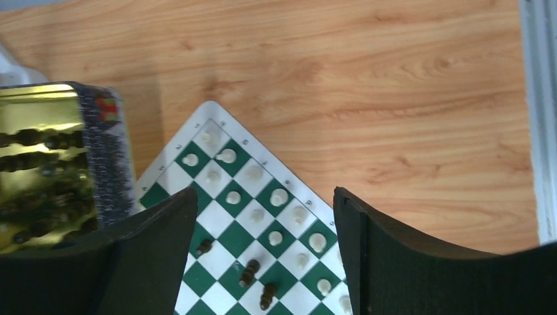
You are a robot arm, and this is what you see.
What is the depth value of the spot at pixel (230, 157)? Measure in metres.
around 0.361 metres

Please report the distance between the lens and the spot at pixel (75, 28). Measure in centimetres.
around 39.5 centimetres

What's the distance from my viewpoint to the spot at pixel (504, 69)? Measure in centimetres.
around 32.1 centimetres

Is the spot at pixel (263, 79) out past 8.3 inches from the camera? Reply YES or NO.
YES

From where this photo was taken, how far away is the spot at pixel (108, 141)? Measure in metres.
around 0.224 metres

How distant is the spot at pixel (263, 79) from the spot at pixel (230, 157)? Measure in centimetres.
around 10.7 centimetres

